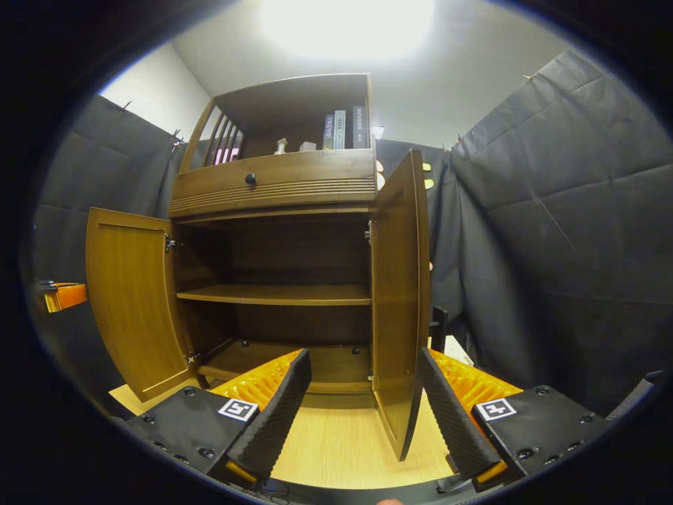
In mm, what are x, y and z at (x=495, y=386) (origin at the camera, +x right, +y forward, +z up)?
(76, 71, -75)

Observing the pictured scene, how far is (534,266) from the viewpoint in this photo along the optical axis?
585 mm

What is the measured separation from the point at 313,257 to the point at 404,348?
25.55 inches

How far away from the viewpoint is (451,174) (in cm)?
124.7

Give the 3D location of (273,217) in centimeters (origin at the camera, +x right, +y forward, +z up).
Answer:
(-15.0, 50.9, 9.4)

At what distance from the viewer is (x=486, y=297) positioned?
86.4 centimetres

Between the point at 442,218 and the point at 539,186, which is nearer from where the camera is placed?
the point at 539,186

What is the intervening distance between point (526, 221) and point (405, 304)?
77.3 centimetres

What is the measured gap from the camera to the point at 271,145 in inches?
33.84

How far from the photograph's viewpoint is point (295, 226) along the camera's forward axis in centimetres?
84.2

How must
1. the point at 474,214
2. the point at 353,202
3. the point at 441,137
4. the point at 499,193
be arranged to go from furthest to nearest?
the point at 441,137, the point at 474,214, the point at 499,193, the point at 353,202

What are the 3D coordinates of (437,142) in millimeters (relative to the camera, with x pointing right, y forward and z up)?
(691, 1310, 902)

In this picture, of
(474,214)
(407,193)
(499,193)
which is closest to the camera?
(407,193)

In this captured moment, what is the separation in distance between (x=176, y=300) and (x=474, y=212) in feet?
4.42

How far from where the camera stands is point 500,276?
798 mm

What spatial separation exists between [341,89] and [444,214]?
3.201 feet

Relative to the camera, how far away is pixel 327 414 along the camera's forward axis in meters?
0.47

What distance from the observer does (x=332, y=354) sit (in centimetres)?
74.4

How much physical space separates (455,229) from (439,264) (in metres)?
0.26

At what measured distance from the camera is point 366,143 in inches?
23.58

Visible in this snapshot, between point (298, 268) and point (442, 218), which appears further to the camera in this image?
point (442, 218)

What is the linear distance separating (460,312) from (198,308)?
1231 millimetres

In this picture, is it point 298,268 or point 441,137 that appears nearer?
point 298,268
